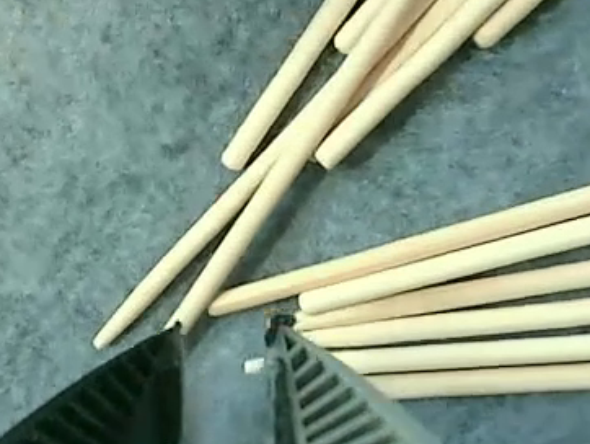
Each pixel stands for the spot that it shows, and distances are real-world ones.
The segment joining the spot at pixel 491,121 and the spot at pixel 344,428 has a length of 84 millimetres.
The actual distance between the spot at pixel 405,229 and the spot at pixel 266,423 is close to 61 millimetres.
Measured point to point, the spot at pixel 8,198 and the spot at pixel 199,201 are 52 millimetres apart.
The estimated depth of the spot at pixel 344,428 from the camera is 105 millimetres.
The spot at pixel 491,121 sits 163 millimetres from the camera.
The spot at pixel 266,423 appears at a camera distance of 186 millimetres.
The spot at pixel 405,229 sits 171 millimetres from the camera.
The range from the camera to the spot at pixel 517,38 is 159 millimetres.
